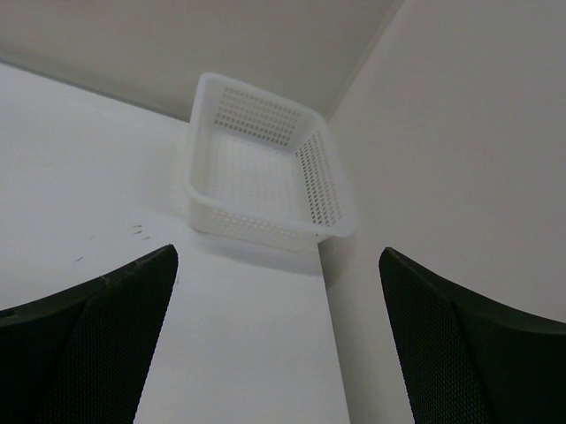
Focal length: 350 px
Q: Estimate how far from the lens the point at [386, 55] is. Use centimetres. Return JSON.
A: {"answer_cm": 58.4}
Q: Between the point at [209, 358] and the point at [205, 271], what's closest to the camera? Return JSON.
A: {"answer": "point at [209, 358]"}
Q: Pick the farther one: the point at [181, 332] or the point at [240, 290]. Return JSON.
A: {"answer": "point at [240, 290]"}
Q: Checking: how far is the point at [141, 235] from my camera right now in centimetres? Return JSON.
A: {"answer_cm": 47.3}
